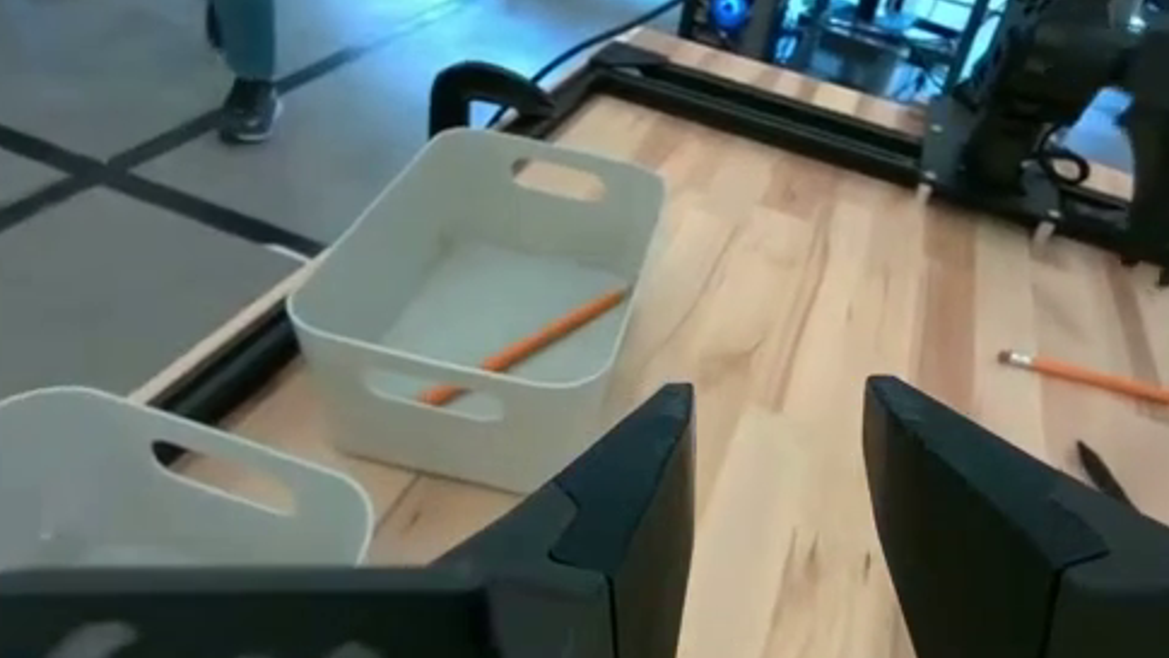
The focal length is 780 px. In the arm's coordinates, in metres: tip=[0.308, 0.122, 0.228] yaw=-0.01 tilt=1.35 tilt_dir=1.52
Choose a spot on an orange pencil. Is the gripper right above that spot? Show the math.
Orange pencil: pixel (603, 304)
Going straight down, the gripper lands: below the image
Gap right in the image ≈ -0.036 m
Gap up in the image ≈ 0.307 m
Image right, in the arm's axes = (cos(yaw), sin(yaw)) = (cos(-0.01), sin(-0.01)) = (1.000, -0.010)
Image up, in the arm's axes = (-sin(yaw), cos(yaw)) = (0.010, 1.000)
Move = gap right · image right + gap up · image up = -0.036 · (1.000, -0.010) + 0.307 · (0.010, 1.000) = (-0.033, 0.307) m
Goal = tip + move = (0.308, 0.122) + (-0.033, 0.307) = (0.275, 0.429) m
Distance to move = √((-0.033)² + 0.307²) = 0.309 m
Lined up (within 0.02 m)? 0.309 ≥ 0.02, so no
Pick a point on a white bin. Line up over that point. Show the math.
White bin: pixel (473, 254)
Going straight down, the gripper lands: below the image
Gap right in the image ≈ -0.123 m
Gap up in the image ≈ 0.343 m
Image right, in the arm's axes = (cos(yaw), sin(yaw)) = (cos(-0.01), sin(-0.01)) = (1.000, -0.010)
Image up, in the arm's axes = (-sin(yaw), cos(yaw)) = (0.010, 1.000)
Move = gap right · image right + gap up · image up = -0.123 · (1.000, -0.010) + 0.343 · (0.010, 1.000) = (-0.120, 0.344) m
Goal = tip + move = (0.308, 0.122) + (-0.120, 0.344) = (0.188, 0.466) m
Distance to move = √((-0.120)² + 0.344²) = 0.364 m
Already lined up (within 0.02 m)? 0.364 ≥ 0.02, so no
